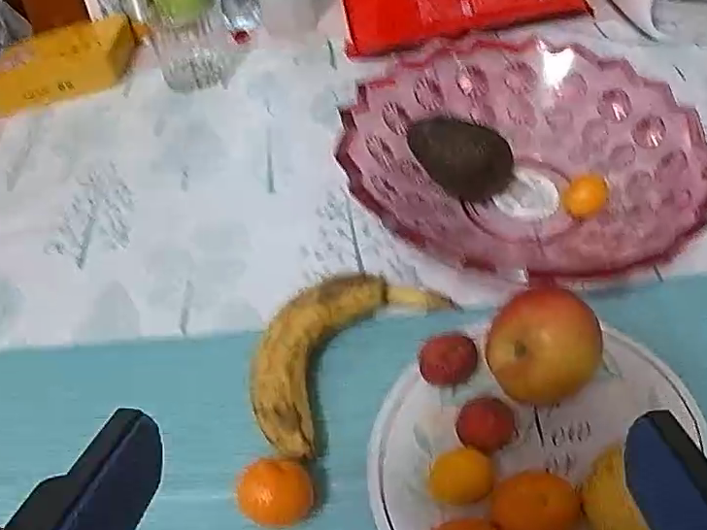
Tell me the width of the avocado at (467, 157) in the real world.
2.1 inches
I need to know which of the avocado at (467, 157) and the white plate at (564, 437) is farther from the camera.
The avocado
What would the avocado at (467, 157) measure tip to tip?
3.1 inches
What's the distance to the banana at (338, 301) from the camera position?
14.4 inches
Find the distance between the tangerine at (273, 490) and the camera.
10.9 inches
